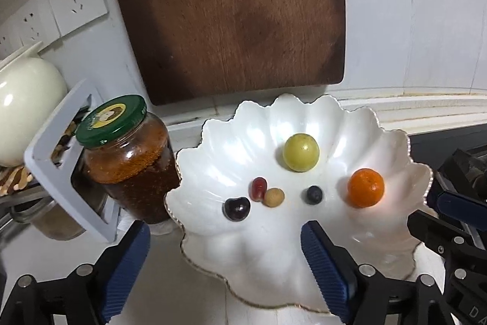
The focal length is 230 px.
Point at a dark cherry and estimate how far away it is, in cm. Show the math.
Location: (237, 209)
Endpoints: (223, 211), (250, 207)
Size in the image = sqrt((250 - 223)^2 + (211 - 207)^2) = 27 px
Physical size ≈ 3.0 cm
Distance = focal length * physical size / size in the image = 230 * 3.0 / 27 = 25.6 cm
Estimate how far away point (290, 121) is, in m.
0.326
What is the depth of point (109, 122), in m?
0.202
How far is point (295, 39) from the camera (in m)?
0.243
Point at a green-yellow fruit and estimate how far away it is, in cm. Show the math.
Location: (300, 151)
Endpoints: (300, 133), (300, 172)
Size in the image = 172 - 133 = 39 px
Physical size ≈ 4.8 cm
Distance = focal length * physical size / size in the image = 230 * 4.8 / 39 = 28.3 cm
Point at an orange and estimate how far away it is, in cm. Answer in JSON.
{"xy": [365, 185], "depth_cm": 21.9}
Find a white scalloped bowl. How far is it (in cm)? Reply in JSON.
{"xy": [256, 253], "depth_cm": 22.4}
